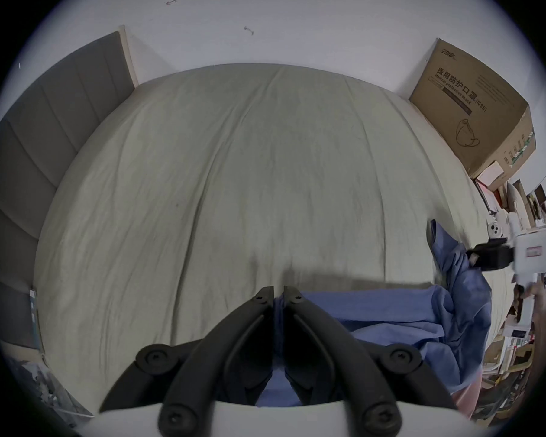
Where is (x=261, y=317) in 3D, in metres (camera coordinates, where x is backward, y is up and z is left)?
(-0.079, -0.051, 0.006)

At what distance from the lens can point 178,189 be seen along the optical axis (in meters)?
0.228

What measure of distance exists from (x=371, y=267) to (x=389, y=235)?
0.205 ft

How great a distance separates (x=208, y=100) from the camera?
355mm

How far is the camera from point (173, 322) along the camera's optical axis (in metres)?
0.151

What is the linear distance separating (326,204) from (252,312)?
188 millimetres

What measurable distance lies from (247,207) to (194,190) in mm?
83

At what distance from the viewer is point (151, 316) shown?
14.9cm

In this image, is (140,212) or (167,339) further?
(140,212)

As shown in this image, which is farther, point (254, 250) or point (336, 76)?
point (336, 76)

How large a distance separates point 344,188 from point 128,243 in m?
0.329

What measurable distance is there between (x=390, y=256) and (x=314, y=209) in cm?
13.0

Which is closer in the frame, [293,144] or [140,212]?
[140,212]

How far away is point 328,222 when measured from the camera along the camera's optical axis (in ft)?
0.720

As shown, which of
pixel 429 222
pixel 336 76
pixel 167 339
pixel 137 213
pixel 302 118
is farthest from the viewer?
pixel 336 76

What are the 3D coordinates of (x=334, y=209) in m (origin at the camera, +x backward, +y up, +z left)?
(-0.229, 0.013, -0.085)

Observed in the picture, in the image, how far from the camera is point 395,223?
0.228 meters

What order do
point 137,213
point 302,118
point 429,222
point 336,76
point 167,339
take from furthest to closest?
point 336,76, point 302,118, point 429,222, point 137,213, point 167,339

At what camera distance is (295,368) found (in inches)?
3.01

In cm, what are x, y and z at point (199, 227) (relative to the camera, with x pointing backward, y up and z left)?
(-20.4, -1.1, 9.3)

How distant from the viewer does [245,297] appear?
172 millimetres

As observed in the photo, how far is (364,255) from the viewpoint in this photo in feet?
0.663

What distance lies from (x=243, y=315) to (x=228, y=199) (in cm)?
17.1
